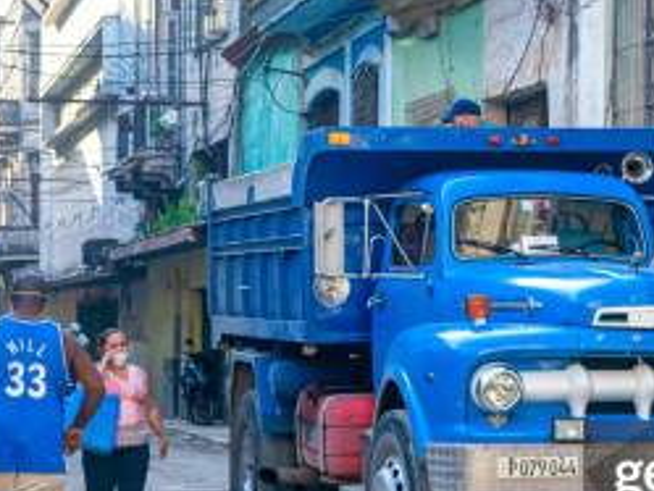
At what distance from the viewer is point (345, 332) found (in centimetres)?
1263

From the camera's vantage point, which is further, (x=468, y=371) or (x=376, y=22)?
(x=376, y=22)

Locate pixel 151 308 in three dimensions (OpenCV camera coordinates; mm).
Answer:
(-3648, 1313, 43427)

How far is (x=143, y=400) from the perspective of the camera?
13352 millimetres

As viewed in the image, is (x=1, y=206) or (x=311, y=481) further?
(x=1, y=206)

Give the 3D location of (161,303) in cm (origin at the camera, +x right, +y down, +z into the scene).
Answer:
(-334, 117, 4222)

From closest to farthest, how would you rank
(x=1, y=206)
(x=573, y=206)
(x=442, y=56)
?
(x=573, y=206), (x=442, y=56), (x=1, y=206)

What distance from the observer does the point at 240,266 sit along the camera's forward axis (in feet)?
49.9

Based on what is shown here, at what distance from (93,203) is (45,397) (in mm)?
43816

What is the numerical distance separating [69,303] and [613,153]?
146ft

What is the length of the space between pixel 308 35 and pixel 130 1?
61.4ft

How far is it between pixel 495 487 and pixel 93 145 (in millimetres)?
44219

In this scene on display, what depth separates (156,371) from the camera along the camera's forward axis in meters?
41.9

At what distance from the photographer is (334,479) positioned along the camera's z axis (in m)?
12.8

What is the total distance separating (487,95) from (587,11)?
3.00 m

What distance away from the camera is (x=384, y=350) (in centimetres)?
1225

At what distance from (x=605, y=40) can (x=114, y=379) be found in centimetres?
636

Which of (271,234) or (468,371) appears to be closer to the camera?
(468,371)

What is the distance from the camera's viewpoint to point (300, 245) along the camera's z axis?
514 inches

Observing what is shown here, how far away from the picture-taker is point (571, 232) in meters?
12.2

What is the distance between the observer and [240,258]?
15.2 m

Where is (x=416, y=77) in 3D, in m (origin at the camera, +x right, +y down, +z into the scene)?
(1.01, -1.90, 23.58)

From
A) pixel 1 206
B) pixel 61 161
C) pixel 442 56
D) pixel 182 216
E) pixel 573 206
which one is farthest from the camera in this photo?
pixel 1 206
